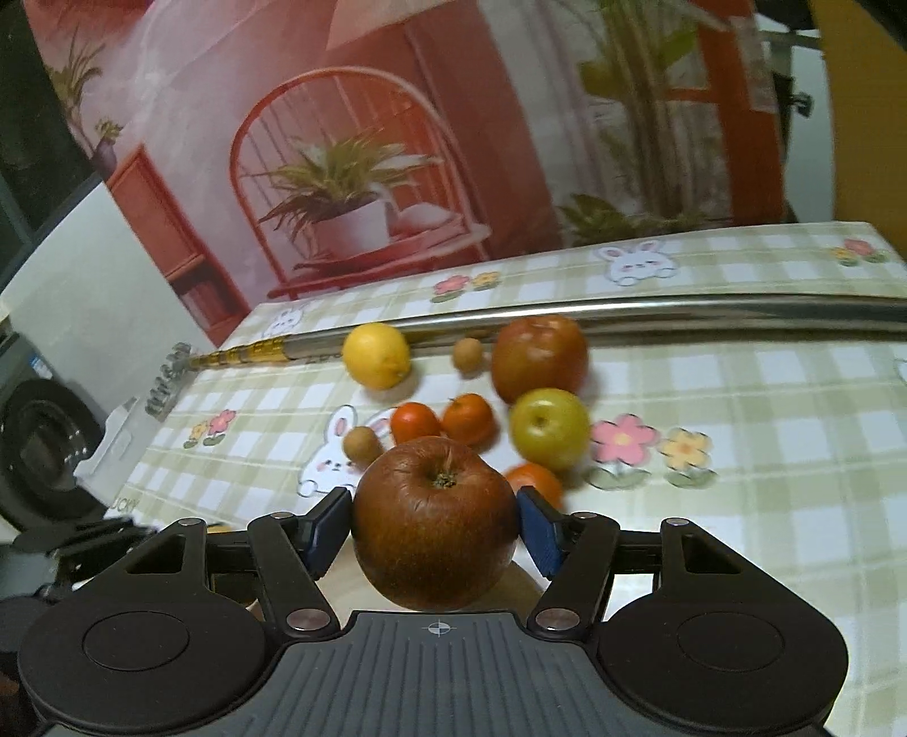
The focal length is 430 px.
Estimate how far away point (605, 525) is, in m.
0.091
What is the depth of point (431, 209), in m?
0.626
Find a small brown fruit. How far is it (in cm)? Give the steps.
Location: (363, 446)
Edges: (348, 458), (375, 434)
Span in the image = √((375 - 348)² + (458 - 434)²) = 36 px
Physical span ≈ 2.6 cm
Distance from the camera = focal length · physical span / span in the image = 430 · 2.6 / 36 = 31.1 cm
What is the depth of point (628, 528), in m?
0.199
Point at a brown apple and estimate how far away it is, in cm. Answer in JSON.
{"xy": [436, 518], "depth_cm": 11.5}
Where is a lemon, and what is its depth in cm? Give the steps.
Location: (376, 349)
Edges: (373, 322), (378, 389)
Span in the image = √((378 - 373)² + (389 - 322)²) = 67 px
Physical span ≈ 5.5 cm
Distance from the camera = focal length · physical span / span in the image = 430 · 5.5 / 67 = 35.3 cm
